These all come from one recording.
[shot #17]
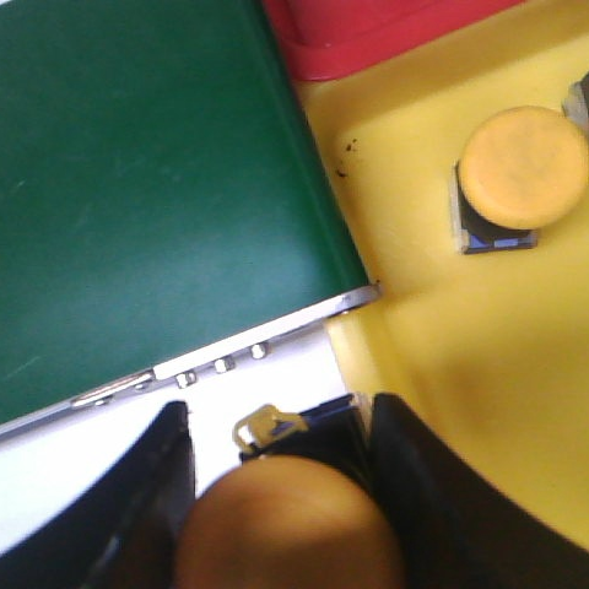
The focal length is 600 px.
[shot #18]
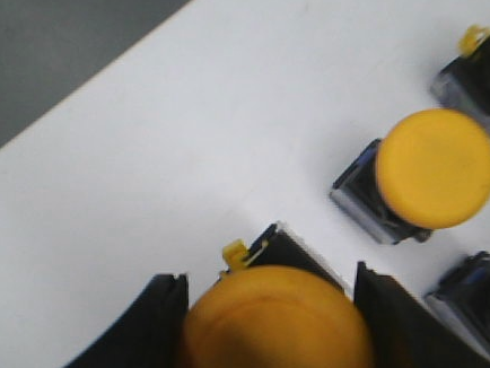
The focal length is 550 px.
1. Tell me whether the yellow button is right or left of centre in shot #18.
right
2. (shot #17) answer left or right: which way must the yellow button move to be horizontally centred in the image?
left
